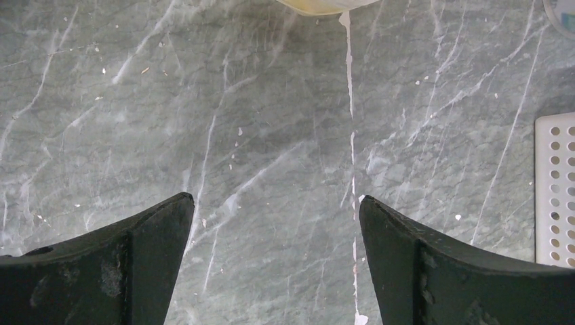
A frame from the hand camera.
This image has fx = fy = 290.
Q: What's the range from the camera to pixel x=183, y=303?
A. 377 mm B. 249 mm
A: B
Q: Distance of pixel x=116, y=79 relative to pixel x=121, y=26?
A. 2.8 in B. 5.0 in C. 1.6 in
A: C
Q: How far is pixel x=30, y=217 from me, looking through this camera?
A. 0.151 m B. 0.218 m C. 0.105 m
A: B
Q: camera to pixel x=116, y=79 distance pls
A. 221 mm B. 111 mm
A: A
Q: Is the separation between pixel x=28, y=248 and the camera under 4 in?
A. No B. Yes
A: A
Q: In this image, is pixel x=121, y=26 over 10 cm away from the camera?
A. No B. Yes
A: B
